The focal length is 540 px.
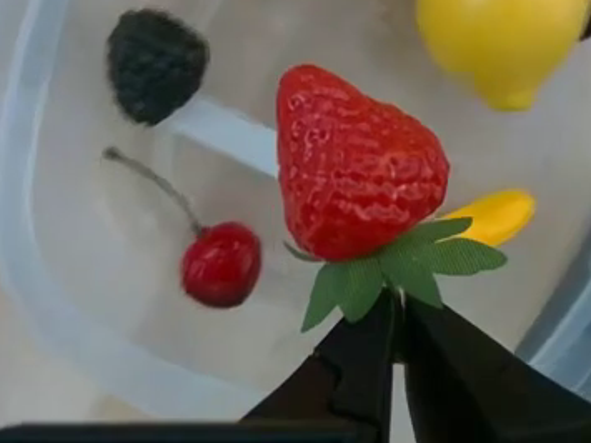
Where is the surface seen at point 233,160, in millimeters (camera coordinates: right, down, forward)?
(-19, -19, 173)

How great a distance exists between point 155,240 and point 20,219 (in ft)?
0.13

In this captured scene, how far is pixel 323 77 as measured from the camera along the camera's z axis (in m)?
0.12

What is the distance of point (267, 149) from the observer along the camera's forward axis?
0.567 feet

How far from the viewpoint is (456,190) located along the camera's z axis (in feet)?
0.65

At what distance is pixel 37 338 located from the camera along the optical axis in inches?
7.15

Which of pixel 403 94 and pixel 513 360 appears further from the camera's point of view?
pixel 403 94

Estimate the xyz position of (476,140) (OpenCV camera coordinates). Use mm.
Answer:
(67, -30, 192)

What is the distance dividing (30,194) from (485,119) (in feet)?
0.50

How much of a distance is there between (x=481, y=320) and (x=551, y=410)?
17.1 centimetres

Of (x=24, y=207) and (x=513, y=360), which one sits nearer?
(x=513, y=360)

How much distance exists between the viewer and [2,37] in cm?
15.1

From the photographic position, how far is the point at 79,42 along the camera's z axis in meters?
0.15

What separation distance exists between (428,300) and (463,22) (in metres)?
0.07

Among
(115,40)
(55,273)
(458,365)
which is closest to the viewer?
(458,365)

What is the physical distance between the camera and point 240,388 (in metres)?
0.20

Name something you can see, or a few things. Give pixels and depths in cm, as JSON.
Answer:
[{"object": "dark berry", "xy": [155, 62], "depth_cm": 13.8}, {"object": "cherry", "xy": [218, 262], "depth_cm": 16.3}, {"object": "red strawberry", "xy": [360, 165], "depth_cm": 10.1}]

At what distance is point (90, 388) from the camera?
0.19 metres
